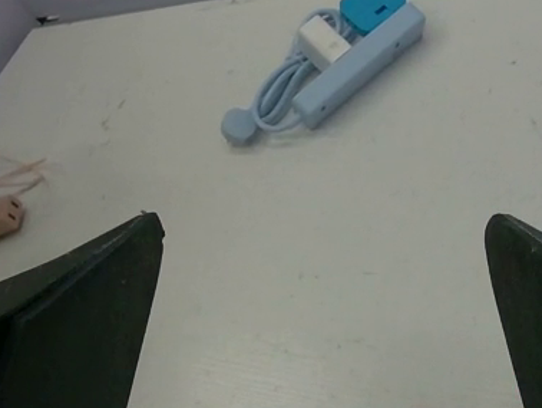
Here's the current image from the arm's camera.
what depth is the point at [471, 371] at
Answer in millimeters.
407 mm
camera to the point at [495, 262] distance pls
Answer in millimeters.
139 mm
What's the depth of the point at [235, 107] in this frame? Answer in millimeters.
674 mm
